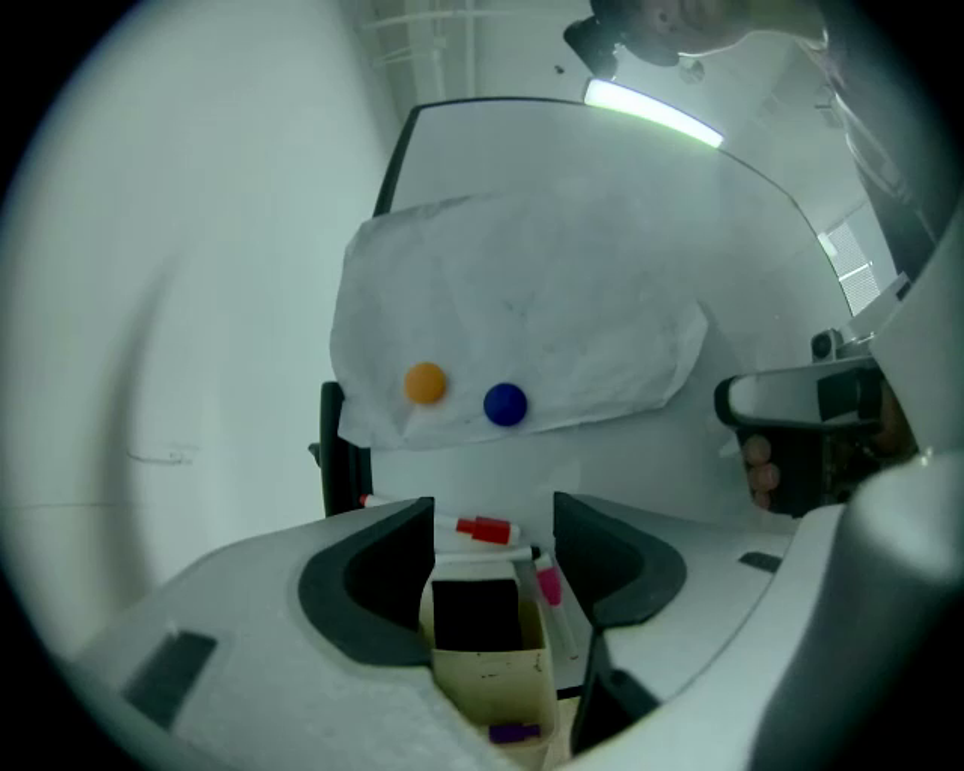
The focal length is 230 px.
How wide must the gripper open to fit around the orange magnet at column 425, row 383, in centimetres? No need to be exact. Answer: 3 cm.
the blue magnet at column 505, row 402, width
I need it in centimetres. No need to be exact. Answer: 3 cm.
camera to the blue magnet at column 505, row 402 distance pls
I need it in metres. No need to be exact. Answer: 0.15 m.
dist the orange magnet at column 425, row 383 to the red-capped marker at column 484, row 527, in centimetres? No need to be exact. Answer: 11 cm.
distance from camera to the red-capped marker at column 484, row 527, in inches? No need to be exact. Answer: 5 in.
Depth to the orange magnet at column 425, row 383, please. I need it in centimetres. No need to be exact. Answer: 16 cm.
